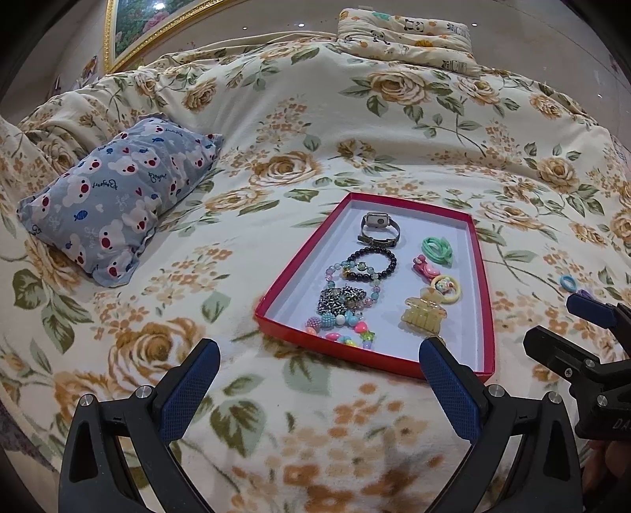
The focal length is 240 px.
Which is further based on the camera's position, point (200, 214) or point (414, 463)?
point (200, 214)

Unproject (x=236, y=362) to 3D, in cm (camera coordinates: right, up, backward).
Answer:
(-8.5, -9.5, -22.8)

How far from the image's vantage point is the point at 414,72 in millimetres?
476

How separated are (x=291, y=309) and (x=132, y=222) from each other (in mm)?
404

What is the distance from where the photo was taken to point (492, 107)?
45.7 cm

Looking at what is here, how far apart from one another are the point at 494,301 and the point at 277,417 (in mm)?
254

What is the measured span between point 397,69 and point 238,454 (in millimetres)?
834

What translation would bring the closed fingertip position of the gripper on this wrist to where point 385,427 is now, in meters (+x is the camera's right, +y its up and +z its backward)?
(0.045, -0.073, -0.006)

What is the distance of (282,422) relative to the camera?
6.02 inches

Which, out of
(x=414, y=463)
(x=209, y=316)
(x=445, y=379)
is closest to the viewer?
(x=445, y=379)

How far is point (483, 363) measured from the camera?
0.165 meters

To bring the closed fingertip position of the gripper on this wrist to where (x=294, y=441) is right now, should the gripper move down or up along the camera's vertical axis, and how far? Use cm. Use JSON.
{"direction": "down", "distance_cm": 8.3}

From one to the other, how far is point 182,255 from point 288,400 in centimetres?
33.2

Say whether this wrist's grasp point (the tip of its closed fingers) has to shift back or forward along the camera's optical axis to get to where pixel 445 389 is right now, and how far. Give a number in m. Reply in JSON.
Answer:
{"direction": "back", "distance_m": 0.051}

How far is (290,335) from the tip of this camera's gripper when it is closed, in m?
0.080

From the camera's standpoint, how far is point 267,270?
321 mm

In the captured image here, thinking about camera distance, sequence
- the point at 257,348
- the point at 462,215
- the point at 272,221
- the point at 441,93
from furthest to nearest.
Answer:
the point at 441,93, the point at 272,221, the point at 462,215, the point at 257,348

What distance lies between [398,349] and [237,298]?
0.653ft

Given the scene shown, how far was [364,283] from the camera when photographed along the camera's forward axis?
27.0 centimetres

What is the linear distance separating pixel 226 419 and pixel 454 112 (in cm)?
80.1

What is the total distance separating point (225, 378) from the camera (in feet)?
0.706

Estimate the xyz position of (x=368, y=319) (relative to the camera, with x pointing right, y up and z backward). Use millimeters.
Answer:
(47, -48, -232)

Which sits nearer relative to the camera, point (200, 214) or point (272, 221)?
point (272, 221)

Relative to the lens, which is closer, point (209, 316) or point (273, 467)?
point (273, 467)

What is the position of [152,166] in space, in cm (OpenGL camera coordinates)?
(-39.1, 24.3, -43.0)

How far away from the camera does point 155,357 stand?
0.778 feet

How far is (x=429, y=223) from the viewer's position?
0.367 metres
